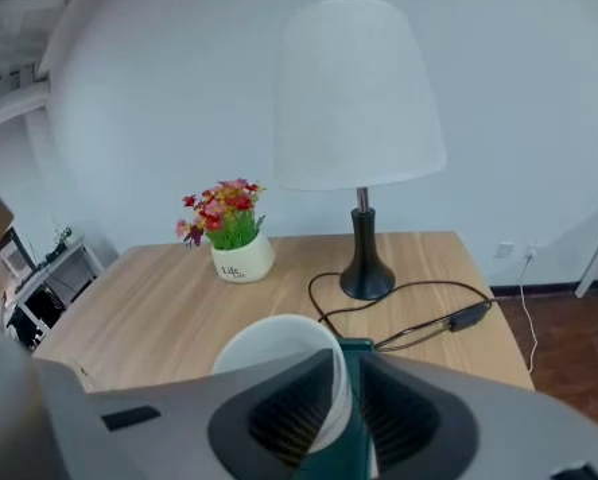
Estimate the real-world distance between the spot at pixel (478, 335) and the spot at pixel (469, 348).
about 2.7 cm

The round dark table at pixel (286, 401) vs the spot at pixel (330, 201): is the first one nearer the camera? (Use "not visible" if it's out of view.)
not visible

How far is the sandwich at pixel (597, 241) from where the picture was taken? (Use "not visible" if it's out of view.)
not visible

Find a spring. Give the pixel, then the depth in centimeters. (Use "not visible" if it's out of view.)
not visible

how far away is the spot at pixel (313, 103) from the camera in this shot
about 15.5 cm

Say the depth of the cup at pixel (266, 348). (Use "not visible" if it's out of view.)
about 13.4 cm

